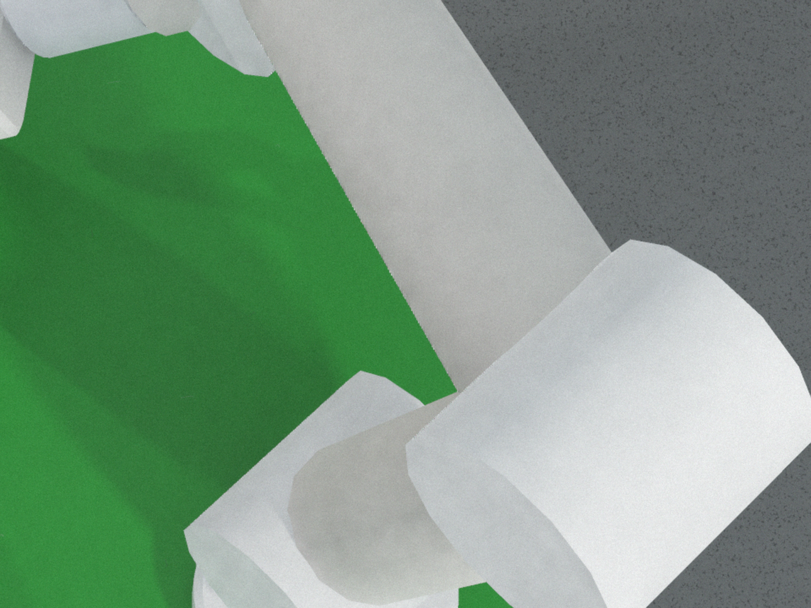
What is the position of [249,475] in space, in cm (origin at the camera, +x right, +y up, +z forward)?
(-6.9, -7.6, 126.7)

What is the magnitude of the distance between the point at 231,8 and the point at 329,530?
0.238 metres

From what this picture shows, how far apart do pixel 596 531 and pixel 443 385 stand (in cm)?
51.9

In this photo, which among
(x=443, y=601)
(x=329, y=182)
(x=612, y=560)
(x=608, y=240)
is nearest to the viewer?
(x=612, y=560)

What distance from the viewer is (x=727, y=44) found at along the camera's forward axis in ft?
8.062

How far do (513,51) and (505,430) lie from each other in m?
1.511

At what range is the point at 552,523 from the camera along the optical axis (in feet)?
3.051

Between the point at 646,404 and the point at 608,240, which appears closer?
the point at 646,404

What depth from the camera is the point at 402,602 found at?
1.259 metres

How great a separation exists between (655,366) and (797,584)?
135.5 cm

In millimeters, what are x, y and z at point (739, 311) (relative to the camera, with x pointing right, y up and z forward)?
(112, -2, 965)

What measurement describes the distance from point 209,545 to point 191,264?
0.238 m

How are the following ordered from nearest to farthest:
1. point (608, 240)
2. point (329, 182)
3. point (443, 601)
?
point (443, 601)
point (329, 182)
point (608, 240)

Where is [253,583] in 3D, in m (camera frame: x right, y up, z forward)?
(-0.066, -0.121, 1.250)

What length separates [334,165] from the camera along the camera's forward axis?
1.136 meters

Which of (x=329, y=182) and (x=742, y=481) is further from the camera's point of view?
(x=329, y=182)

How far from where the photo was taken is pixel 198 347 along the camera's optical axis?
1446mm

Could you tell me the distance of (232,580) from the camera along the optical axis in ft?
4.179

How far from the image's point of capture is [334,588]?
122.8cm

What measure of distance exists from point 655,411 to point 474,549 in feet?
0.312

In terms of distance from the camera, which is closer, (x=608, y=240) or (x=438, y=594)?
(x=438, y=594)

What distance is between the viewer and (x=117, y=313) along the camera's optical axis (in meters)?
1.449

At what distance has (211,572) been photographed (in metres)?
1.292
